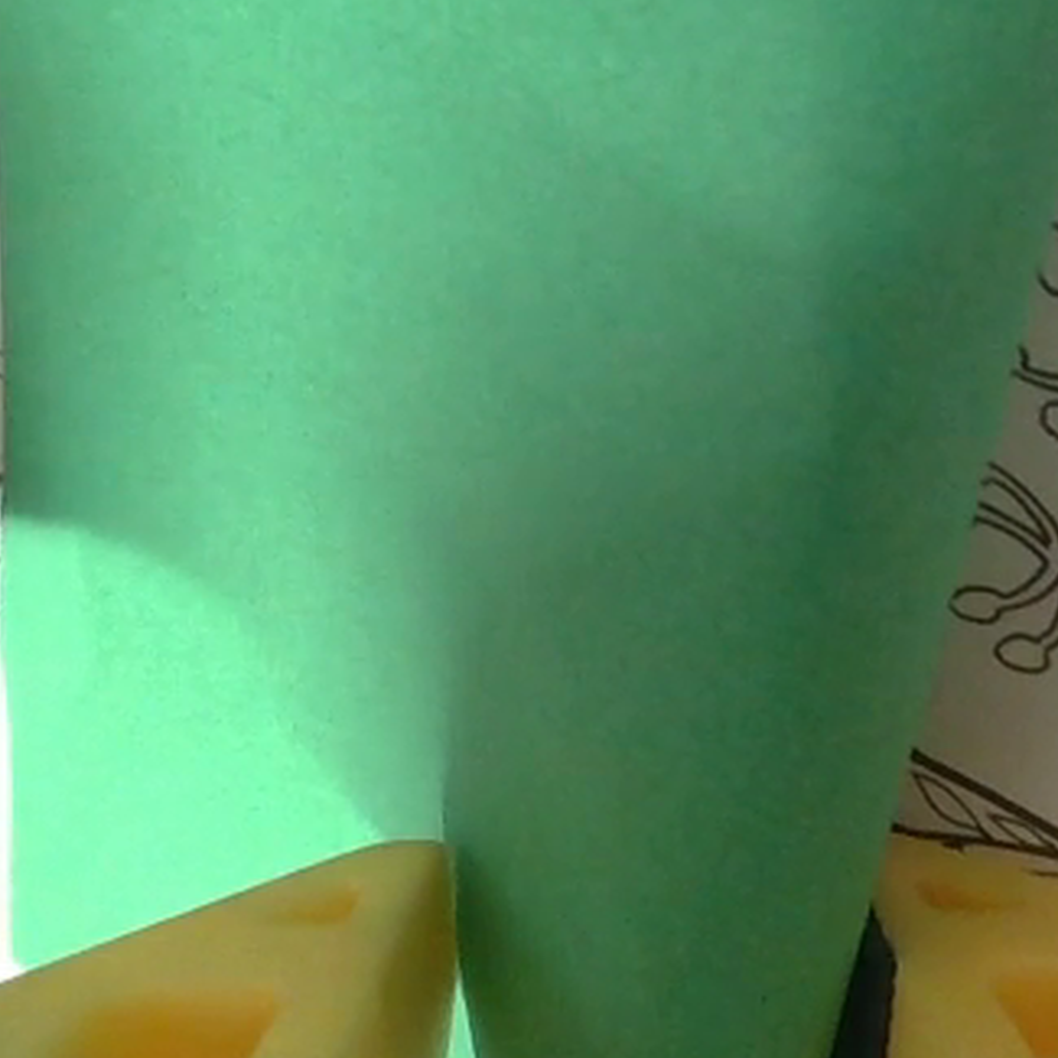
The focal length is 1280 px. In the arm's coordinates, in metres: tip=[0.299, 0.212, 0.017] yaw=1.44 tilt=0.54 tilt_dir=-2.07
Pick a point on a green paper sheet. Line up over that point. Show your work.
Green paper sheet: pixel (542, 43)
Spot straight below the gripper: (637, 893)
Gap right in the picture ~ -0.007 m
Gap up in the picture ~ 0.061 m
Picture right, in the arm's axes = (cos(yaw), sin(yaw)) = (cos(1.44), sin(1.44)) = (0.130, 0.991)
Picture up, in the arm's axes = (-sin(yaw), cos(yaw)) = (-0.991, 0.130)
Move = gap right * picture right + gap up * picture up = -0.007 * (0.130, 0.991) + 0.061 * (-0.991, 0.130) = (-0.061, 0.001) m
Target = tip + move = (0.299, 0.212) + (-0.061, 0.001) = (0.238, 0.213) m
Distance to move = sqrt((-0.061)**2 + 0.001**2) = 0.061 m
Already lined up (within 0.02 m)? 0.061 >= 0.02, so no
